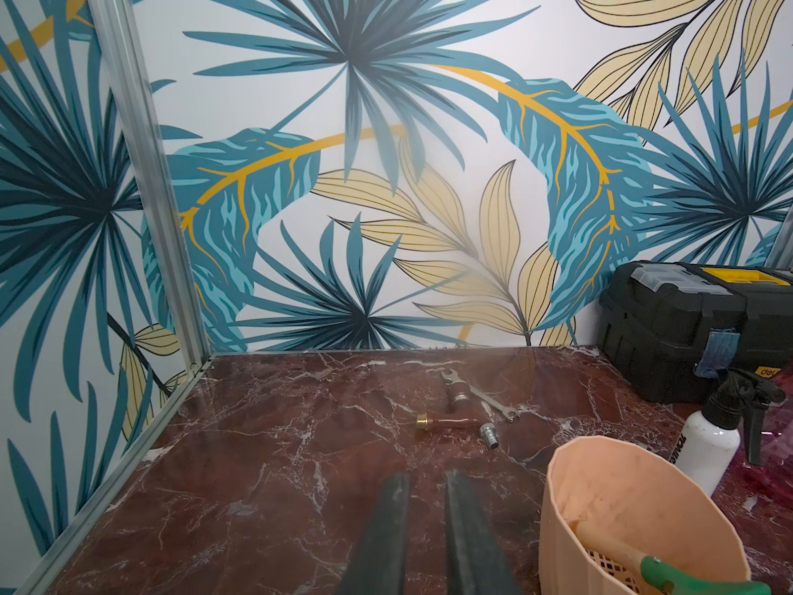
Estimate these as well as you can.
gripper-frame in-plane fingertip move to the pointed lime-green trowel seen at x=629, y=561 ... 16.7 cm to the right, 21.6 cm down
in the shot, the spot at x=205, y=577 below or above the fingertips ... below
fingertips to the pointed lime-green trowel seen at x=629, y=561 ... 28.7 cm
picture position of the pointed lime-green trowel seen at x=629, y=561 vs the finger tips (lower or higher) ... lower
